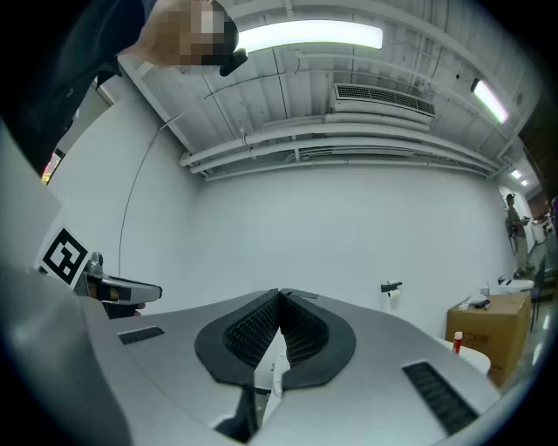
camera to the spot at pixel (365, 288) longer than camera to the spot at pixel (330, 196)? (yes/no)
no
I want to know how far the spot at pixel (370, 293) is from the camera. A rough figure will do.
About 0.9m from the camera.
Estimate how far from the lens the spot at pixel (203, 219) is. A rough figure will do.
About 1.5m from the camera.
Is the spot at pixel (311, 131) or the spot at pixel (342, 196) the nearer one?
Looks like the spot at pixel (311, 131).
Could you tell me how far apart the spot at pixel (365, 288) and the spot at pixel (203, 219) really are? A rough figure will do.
It comes to 1.9m.
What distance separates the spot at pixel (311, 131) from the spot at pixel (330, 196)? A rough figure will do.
That's roughly 0.7m.
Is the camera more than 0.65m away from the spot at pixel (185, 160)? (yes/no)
yes
